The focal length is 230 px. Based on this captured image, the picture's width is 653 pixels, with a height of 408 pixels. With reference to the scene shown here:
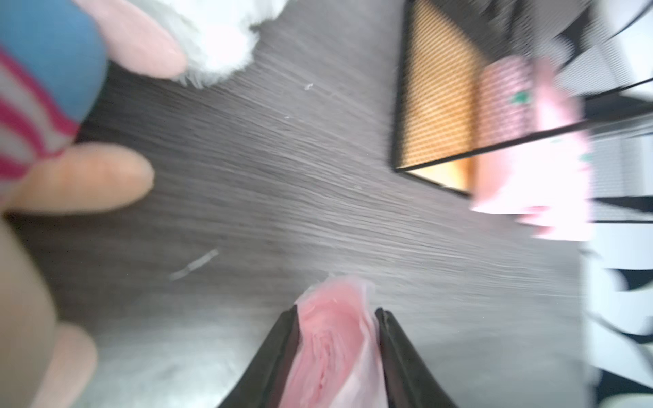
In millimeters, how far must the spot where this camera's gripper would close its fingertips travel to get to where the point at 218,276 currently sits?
67

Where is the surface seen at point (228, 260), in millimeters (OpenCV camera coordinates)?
(-56, 33, 124)

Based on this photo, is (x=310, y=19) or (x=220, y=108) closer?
(x=220, y=108)

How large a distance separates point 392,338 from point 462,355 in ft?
0.713

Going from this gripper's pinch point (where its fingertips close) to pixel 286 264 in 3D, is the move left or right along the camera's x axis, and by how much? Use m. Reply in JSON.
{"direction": "left", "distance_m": 0.028}

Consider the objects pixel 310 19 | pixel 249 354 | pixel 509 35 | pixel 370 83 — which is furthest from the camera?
pixel 509 35

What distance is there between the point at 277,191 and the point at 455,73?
21.2 centimetres

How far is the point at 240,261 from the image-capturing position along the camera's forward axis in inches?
4.99

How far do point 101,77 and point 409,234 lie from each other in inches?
8.07

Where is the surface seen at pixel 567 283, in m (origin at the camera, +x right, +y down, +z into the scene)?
(0.426, 0.148, 0.413)

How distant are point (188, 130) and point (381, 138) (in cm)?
13.5

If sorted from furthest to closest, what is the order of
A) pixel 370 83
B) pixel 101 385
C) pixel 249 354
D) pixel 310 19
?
pixel 370 83 → pixel 310 19 → pixel 249 354 → pixel 101 385

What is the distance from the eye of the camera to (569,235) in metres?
0.276

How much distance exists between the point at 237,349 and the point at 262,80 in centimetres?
14.5

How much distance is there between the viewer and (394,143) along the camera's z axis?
7.56 inches

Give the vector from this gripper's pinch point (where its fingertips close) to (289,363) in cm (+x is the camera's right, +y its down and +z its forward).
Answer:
(-1.6, 0.8, -1.1)

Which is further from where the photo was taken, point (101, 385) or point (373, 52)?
point (373, 52)

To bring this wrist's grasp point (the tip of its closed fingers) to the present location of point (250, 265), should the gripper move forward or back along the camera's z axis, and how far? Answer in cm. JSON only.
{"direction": "forward", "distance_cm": 3.4}

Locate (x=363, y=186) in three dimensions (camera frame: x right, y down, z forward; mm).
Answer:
(24, -8, 175)

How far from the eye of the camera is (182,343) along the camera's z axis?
0.111 metres

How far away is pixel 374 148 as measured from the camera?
0.184 metres

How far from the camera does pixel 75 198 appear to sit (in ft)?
0.263

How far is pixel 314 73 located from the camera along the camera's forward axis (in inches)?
6.24

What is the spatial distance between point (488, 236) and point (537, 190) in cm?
7.6

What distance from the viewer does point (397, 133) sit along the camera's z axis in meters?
0.193

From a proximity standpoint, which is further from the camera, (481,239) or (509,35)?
(509,35)

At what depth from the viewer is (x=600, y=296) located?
485mm
